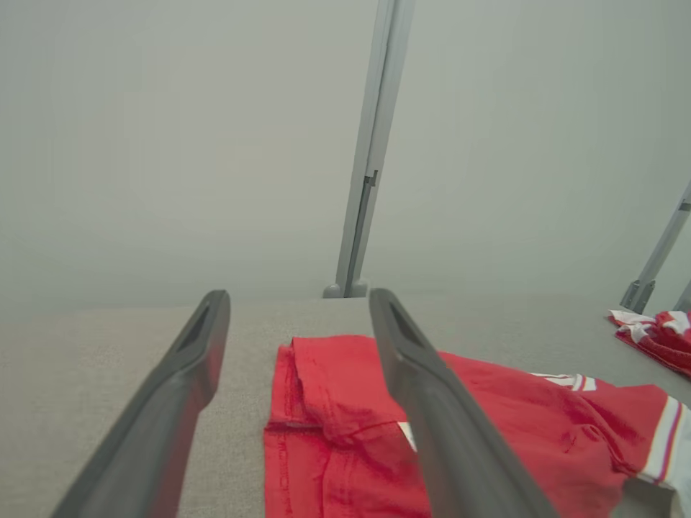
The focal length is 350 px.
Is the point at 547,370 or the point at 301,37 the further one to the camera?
the point at 301,37

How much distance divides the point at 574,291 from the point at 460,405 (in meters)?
1.24

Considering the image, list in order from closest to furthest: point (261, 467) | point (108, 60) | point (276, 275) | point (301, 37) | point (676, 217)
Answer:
point (261, 467) → point (108, 60) → point (301, 37) → point (276, 275) → point (676, 217)

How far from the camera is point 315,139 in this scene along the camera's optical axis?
67.6 centimetres

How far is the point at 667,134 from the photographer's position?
3.153ft

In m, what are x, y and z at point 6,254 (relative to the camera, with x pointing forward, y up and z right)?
(0.557, 0.010, -0.606)

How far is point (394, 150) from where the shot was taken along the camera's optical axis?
75.0cm

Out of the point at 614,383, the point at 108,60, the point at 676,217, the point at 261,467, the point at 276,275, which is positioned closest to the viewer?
the point at 261,467

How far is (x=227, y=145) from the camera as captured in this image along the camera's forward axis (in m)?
0.62

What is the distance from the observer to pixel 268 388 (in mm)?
311

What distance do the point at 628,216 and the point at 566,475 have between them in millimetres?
1077

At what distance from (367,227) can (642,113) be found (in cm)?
72.8

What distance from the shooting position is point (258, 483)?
0.23 meters

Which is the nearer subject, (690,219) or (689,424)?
(689,424)

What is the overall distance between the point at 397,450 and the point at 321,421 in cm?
5.5

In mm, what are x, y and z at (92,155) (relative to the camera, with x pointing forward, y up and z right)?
(553, 175, -425)

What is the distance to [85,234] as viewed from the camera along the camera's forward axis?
0.59m

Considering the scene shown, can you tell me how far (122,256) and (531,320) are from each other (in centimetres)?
70.5

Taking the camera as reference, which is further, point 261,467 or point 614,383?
point 614,383

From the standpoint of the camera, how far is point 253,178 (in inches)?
26.10

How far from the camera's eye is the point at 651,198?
3.430ft

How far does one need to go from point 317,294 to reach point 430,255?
296 millimetres

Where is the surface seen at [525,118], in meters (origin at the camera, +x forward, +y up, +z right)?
(0.813, 0.305, 0.388)
